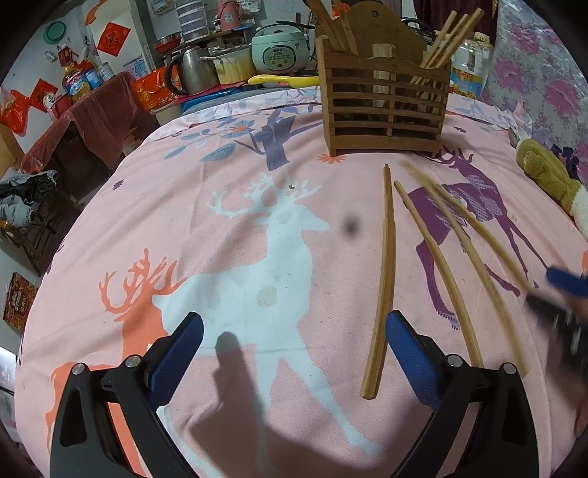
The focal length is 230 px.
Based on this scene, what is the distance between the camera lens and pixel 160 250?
169 mm

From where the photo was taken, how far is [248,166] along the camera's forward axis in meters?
0.228

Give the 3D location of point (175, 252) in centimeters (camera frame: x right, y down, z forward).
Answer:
(-9.7, 0.2, 16.5)

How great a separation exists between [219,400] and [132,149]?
2063 mm

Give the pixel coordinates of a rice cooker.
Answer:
(281, 48)

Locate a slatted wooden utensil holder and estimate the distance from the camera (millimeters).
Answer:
[384, 107], 192 millimeters

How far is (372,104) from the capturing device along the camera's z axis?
0.628ft

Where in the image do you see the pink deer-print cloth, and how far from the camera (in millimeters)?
(221,221), 181 millimeters

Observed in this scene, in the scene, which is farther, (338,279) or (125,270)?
(125,270)

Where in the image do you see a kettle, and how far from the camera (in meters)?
(189, 75), 0.625 meters

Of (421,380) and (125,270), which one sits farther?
(125,270)

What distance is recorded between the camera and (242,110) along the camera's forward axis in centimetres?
38.2

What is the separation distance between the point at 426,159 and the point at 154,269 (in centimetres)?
30.5

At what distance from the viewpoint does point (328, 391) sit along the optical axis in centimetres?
10.0

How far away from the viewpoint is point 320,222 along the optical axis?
0.560 feet

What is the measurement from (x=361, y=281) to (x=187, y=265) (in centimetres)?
12.4

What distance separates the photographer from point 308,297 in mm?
134

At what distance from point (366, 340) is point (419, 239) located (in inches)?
3.45

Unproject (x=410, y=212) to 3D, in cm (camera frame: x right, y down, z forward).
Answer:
(9.6, -3.2, 16.9)

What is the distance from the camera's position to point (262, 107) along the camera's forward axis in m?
0.378

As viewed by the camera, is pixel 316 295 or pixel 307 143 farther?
pixel 307 143
